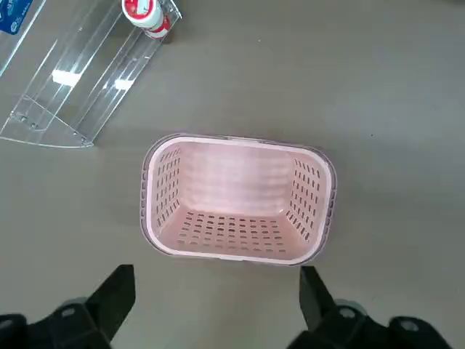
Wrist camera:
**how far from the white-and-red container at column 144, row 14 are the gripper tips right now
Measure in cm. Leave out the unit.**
42.5

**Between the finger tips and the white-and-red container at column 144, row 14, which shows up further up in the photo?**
the white-and-red container at column 144, row 14

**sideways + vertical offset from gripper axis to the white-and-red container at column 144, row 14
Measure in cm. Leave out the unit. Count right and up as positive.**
-13.4, 26.5

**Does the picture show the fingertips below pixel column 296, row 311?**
no

